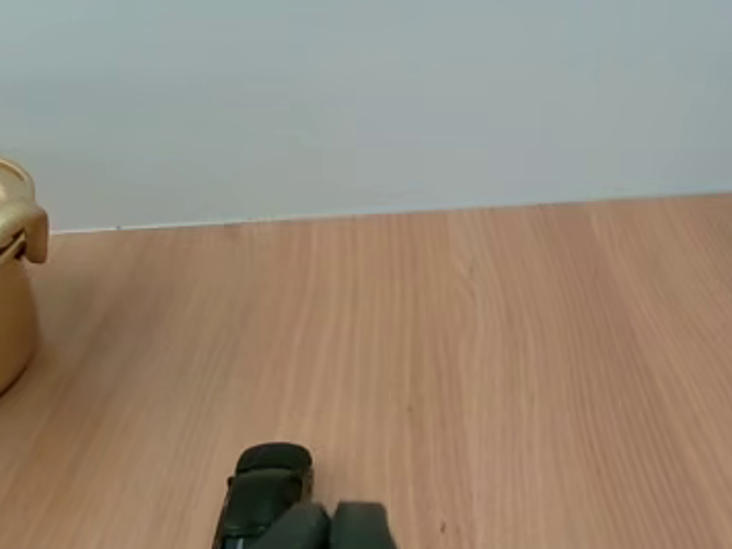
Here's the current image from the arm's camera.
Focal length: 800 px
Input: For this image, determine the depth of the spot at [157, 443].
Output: approximately 0.333 meters
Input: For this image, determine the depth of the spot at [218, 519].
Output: approximately 0.271 meters
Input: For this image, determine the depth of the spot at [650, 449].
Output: approximately 0.298 meters
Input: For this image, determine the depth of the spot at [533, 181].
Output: approximately 0.477 meters
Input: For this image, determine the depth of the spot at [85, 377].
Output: approximately 0.379 meters
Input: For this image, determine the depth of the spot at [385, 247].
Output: approximately 0.456 meters
